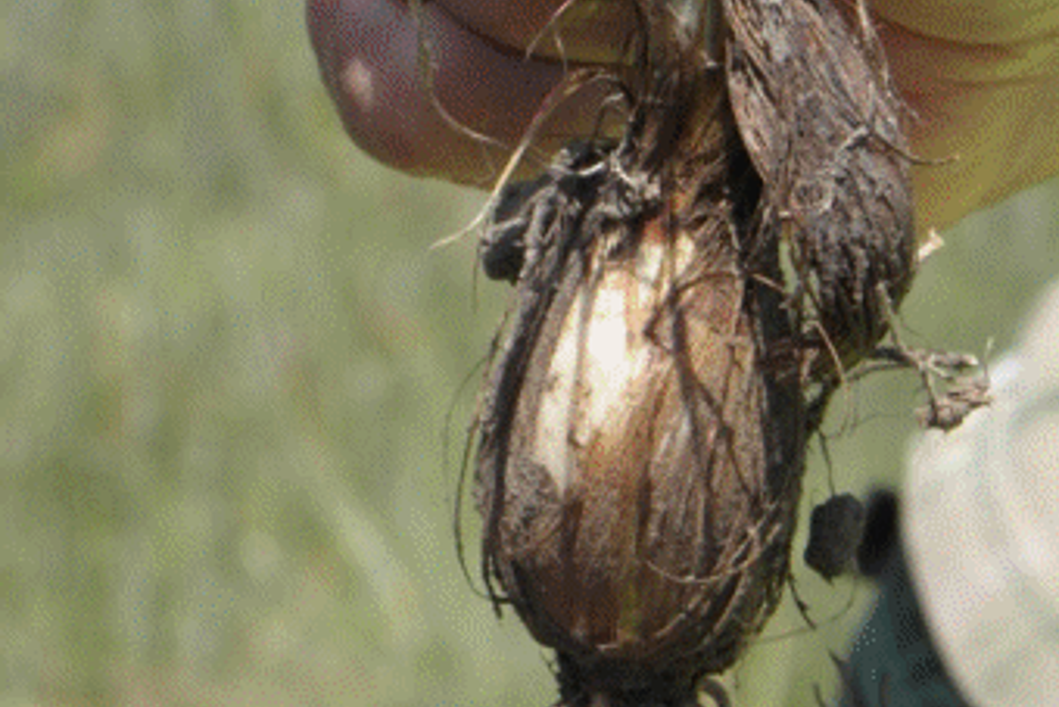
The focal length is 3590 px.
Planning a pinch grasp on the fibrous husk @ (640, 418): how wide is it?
1.7 inches.

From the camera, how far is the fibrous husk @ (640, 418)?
19.1 inches.

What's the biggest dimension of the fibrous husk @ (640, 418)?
3.2 inches.

